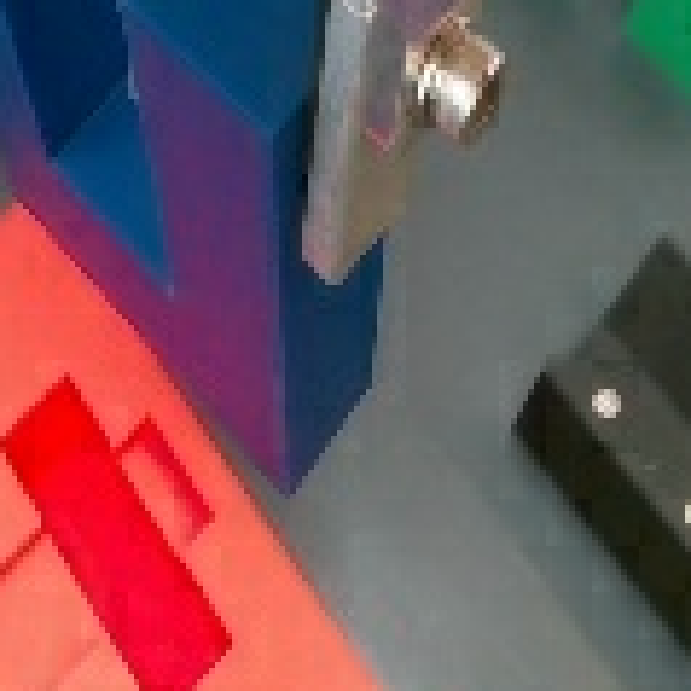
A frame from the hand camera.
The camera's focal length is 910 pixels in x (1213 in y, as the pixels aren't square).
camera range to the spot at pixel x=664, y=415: 42.6 cm
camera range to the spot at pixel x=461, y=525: 40.6 cm
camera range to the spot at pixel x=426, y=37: 11.3 cm
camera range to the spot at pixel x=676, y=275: 42.0 cm
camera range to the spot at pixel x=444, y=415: 42.2 cm
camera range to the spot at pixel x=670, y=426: 42.4 cm
